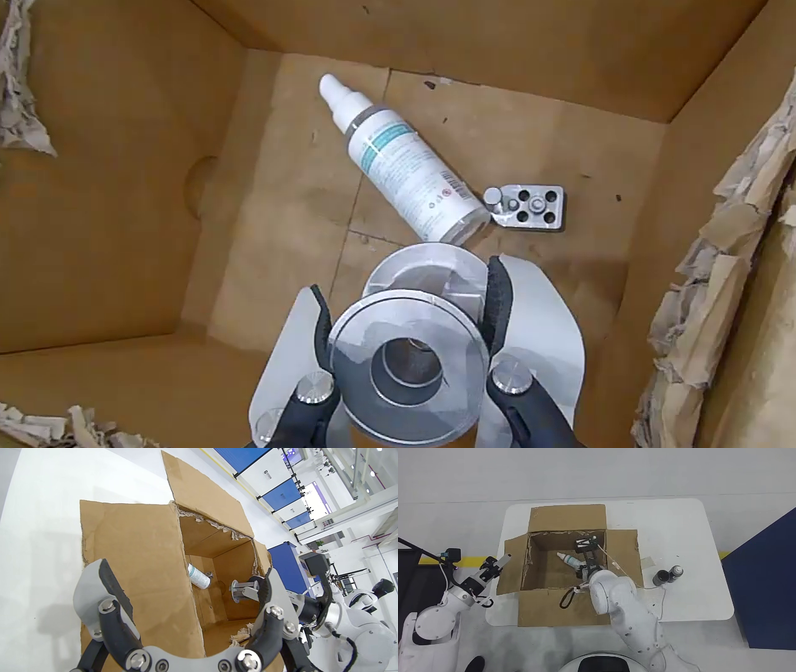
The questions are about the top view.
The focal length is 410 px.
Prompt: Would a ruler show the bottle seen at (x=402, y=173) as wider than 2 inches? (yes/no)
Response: No.

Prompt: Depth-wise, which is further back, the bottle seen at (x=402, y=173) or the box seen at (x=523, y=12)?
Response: bottle

